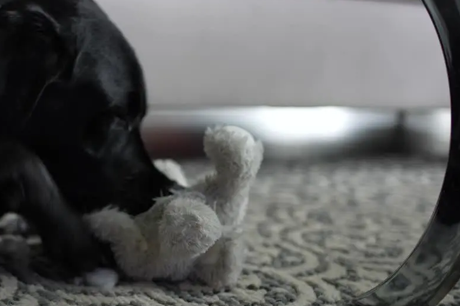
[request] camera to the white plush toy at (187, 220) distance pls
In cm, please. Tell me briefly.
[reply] About 89.9 centimetres.
